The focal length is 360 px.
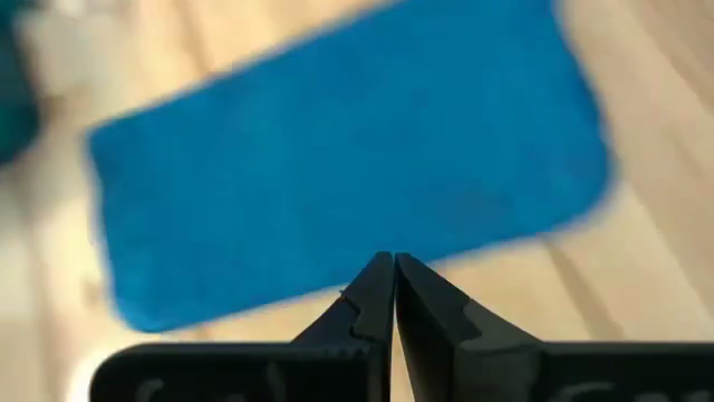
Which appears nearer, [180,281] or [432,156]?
[432,156]

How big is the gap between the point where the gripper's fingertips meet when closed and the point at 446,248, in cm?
7.7

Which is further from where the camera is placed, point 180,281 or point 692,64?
point 180,281

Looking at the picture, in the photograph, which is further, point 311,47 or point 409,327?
point 311,47

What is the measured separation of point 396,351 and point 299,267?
66 millimetres

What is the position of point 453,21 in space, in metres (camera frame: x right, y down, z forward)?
(0.051, -0.099, 0.195)

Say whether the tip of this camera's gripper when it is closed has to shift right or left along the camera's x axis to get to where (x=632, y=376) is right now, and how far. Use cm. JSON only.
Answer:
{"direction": "right", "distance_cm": 1.7}

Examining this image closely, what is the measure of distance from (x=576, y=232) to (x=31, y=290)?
335 mm

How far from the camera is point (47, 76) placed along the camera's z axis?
27.1cm

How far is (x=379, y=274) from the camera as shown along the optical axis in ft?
0.290

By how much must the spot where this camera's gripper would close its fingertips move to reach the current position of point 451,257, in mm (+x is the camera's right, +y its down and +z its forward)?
(35, 7, 69)

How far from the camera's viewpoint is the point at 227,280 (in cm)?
20.6

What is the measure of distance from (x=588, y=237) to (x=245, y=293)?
0.177 m

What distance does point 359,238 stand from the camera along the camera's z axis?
191mm

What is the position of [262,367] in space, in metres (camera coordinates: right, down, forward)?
(-0.009, 0.016, 0.035)

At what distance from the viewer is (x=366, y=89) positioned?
202mm

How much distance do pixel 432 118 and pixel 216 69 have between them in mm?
143

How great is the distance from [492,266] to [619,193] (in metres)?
0.066

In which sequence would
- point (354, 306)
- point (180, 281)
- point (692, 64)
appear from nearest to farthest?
point (354, 306) → point (692, 64) → point (180, 281)

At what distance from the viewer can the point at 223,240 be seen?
210mm

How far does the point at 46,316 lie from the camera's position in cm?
23.6

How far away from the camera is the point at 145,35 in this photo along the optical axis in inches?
9.96

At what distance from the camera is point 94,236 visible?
0.776 ft

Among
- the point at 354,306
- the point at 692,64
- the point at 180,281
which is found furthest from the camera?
the point at 180,281

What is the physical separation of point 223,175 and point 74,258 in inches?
4.81

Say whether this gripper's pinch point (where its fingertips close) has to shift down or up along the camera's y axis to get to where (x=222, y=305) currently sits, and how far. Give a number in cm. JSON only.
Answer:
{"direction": "down", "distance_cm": 3.8}

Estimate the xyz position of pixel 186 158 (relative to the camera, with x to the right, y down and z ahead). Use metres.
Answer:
(-0.109, -0.029, 0.226)
